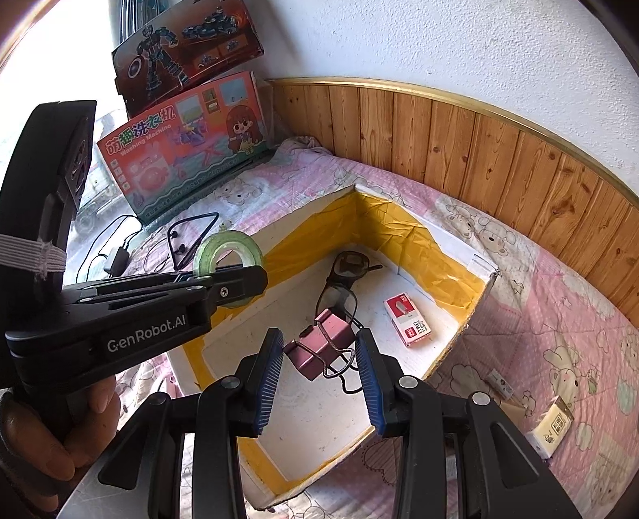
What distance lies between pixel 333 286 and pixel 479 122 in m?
0.411

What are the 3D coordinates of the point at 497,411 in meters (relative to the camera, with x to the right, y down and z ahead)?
(0.057, 0.048, 0.054)

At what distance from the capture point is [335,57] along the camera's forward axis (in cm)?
45.9

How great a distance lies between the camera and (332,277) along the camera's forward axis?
0.347 metres

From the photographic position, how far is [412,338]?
0.284m

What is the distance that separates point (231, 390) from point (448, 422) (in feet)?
0.237

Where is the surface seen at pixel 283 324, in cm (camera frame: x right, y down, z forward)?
(-5.0, 8.9, 33.3)

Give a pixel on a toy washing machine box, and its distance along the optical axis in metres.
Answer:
[184,145], 0.571 metres

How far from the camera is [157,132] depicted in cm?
49.5

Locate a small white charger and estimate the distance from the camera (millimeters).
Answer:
(499, 381), 228 millimeters

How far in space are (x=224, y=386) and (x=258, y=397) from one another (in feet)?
0.040

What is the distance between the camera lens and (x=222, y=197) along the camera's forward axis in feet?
1.910

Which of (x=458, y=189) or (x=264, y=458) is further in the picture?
(x=458, y=189)

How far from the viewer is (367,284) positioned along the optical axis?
36.4 cm

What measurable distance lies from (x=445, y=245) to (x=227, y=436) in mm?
281

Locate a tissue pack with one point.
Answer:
(551,428)

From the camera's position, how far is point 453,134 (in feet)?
1.328

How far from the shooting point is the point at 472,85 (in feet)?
1.025

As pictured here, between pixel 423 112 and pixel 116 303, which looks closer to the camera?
pixel 116 303

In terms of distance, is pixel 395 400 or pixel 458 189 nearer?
pixel 395 400
